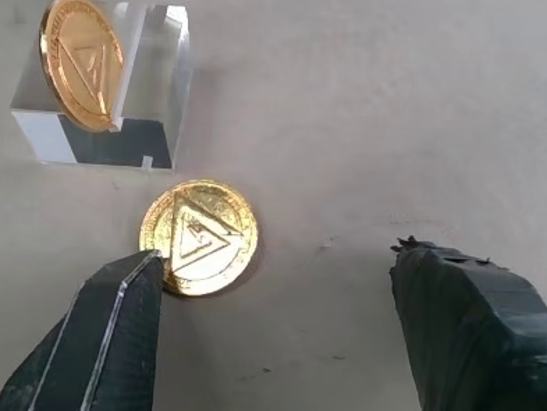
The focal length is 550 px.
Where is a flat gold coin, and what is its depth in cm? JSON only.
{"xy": [199, 238], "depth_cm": 10.6}
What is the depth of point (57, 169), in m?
0.118
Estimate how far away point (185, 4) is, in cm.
13.7
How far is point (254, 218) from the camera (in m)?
0.107
